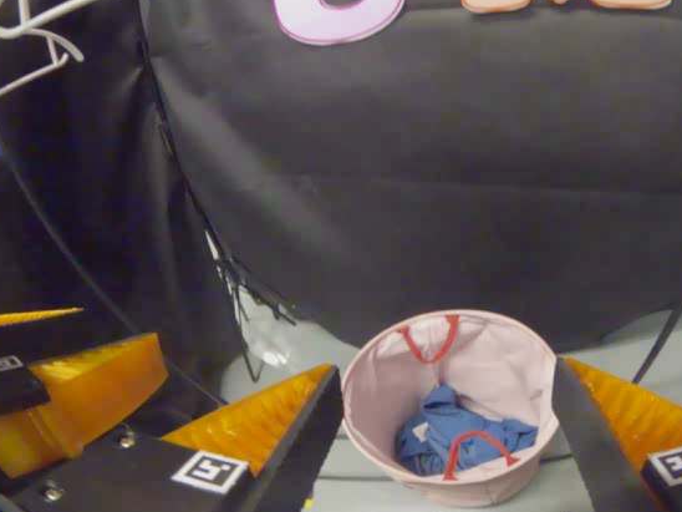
> Work out how far pixel 197,44 is from the camera's viewpoint. Roughly is fine. Reply in plain English.
The range from the camera to pixel 197,44 is 737mm.
> Who's farther from the camera here, pixel 539,41 or pixel 568,338? Reply in plain English.
When pixel 539,41 and pixel 568,338 are compared by camera distance, the farther is pixel 568,338.
> How far is pixel 207,165 to pixel 568,338? Roughly is fine. Reply in plain English.
The distance from pixel 207,165 to pixel 568,338 is 1078mm.
> Would you say pixel 645,436 or pixel 597,203 is farther from the camera? Reply in plain English.
Measured from the camera, the farther of pixel 645,436 and pixel 597,203 is pixel 597,203.
